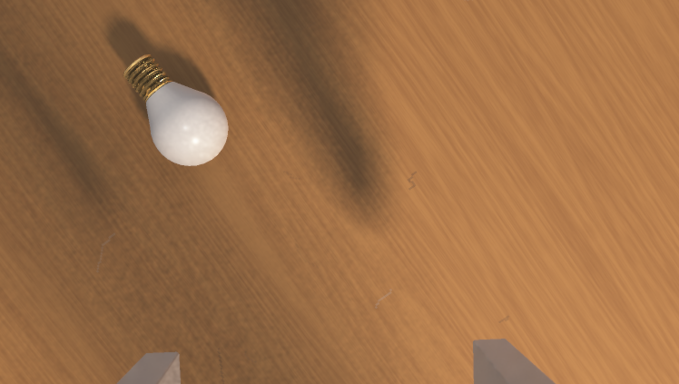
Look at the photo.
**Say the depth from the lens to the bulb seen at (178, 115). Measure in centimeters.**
19.1 centimeters

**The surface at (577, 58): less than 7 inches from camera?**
no

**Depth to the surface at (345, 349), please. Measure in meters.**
0.226 meters

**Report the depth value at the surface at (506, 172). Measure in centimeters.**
22.1 centimeters

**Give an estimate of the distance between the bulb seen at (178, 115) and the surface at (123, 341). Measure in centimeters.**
9.1 centimeters

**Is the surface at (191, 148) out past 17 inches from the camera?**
no

